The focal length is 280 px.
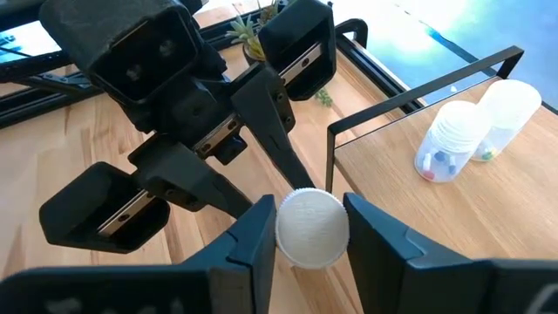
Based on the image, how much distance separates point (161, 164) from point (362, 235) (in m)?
0.112

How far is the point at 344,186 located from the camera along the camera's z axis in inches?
15.54

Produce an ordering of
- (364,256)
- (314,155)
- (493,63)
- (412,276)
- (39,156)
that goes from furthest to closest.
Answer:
(39,156)
(314,155)
(493,63)
(364,256)
(412,276)

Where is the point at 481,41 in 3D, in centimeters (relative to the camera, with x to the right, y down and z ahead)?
(133.9, -78.8, 190.2)

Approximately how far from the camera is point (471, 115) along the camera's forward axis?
18.4 cm

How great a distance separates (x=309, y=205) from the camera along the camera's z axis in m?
0.097

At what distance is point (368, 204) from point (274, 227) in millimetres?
32

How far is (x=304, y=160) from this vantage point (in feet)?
1.409

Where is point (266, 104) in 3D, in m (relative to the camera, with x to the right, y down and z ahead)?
(-0.010, -0.030, 0.158)

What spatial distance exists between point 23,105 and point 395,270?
72.5 cm

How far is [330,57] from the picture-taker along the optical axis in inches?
7.19

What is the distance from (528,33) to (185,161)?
2.588 m

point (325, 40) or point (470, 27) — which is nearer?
point (325, 40)

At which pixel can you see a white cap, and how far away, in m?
[311, 228], 0.095 m

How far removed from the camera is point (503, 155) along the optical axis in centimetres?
24.0

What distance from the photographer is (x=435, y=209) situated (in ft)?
0.705

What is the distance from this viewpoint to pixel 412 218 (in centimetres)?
21.3

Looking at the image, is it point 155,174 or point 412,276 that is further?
point 155,174
